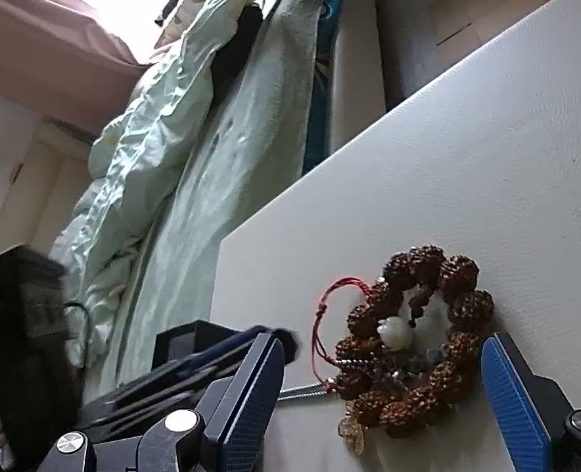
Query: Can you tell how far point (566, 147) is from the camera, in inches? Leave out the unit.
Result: 6.0
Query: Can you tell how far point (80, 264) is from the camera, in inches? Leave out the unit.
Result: 50.1
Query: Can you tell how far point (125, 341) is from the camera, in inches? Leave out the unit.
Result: 28.9
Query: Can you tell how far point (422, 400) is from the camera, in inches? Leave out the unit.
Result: 6.3
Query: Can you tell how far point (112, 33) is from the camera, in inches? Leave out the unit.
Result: 65.5
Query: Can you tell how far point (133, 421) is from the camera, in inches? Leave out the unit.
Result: 5.9
